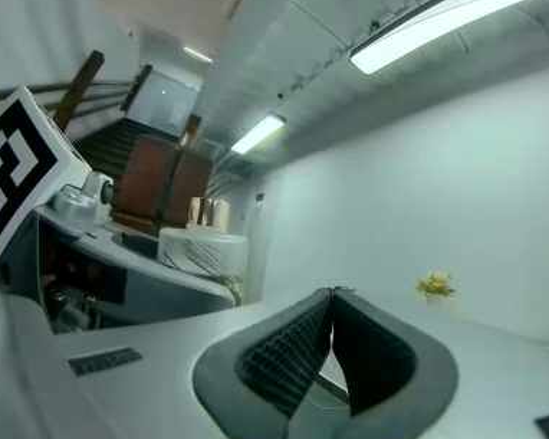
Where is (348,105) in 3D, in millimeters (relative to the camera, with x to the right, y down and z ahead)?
(710, -1142, 1890)

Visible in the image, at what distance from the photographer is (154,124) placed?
12.267 ft

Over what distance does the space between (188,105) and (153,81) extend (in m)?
0.867

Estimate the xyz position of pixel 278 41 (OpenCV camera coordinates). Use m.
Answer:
(-0.050, -1.333, 1.329)

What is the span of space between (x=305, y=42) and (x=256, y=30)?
42.1cm

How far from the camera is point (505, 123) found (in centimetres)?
66.2

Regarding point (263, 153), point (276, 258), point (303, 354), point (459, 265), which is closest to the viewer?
point (303, 354)

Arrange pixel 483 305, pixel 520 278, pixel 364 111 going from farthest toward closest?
pixel 364 111 → pixel 483 305 → pixel 520 278

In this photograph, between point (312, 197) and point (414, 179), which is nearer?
point (414, 179)

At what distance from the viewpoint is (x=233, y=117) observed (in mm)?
2572

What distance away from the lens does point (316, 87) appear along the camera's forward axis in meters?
1.750

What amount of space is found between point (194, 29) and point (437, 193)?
361.5cm

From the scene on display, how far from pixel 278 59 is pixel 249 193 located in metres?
2.453

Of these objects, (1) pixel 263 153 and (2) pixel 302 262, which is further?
(1) pixel 263 153

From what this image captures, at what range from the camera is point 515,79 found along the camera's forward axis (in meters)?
0.570

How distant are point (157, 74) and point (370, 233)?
4.586 metres

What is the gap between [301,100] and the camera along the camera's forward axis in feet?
6.547

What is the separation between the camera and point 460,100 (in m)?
0.903

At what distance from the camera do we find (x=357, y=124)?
176.8 centimetres

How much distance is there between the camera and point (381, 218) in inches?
54.54

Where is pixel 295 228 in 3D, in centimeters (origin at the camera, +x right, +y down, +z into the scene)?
(21.6, 9.4, 232.7)

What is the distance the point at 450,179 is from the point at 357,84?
1.203 metres

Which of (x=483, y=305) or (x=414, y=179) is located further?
(x=414, y=179)
